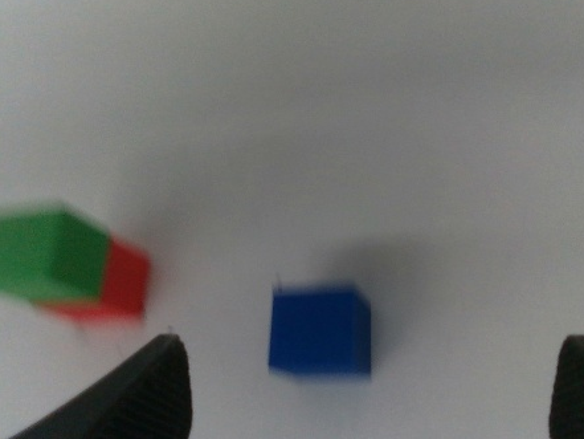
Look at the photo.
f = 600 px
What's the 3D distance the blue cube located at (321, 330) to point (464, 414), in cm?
Best guess: 10.4 cm.

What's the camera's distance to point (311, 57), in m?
It's about 0.478 m away.

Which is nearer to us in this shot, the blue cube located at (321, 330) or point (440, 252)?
It's the blue cube located at (321, 330).

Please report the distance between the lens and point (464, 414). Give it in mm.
353 mm from the camera.

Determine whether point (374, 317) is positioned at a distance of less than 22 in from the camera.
Yes.

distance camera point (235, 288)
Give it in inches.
Its depth is about 16.6 in.

